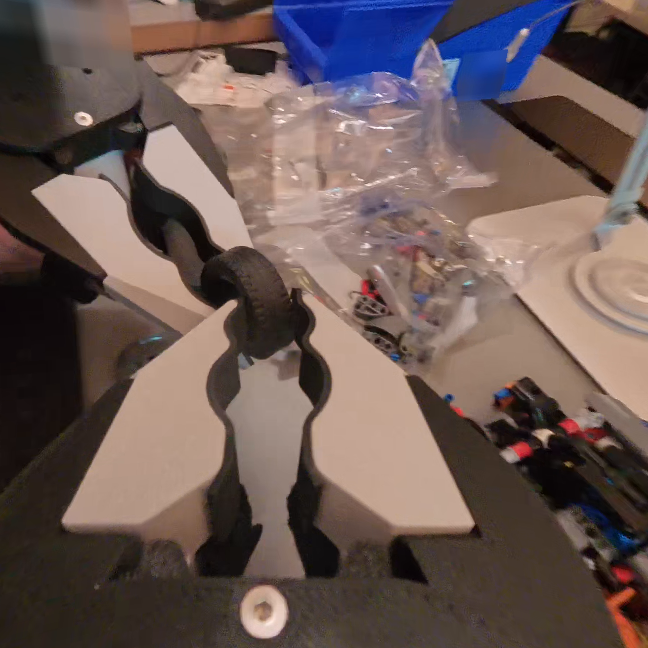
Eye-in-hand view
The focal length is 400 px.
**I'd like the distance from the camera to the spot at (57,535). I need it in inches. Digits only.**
2.2

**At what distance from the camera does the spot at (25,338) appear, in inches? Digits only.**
9.0

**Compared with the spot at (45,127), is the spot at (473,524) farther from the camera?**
No

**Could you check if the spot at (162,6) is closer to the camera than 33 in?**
Yes

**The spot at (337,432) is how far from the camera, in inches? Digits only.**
3.2

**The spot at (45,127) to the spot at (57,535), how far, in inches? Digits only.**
5.7

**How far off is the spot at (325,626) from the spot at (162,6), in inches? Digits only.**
30.2

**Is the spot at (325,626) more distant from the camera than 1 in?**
Yes

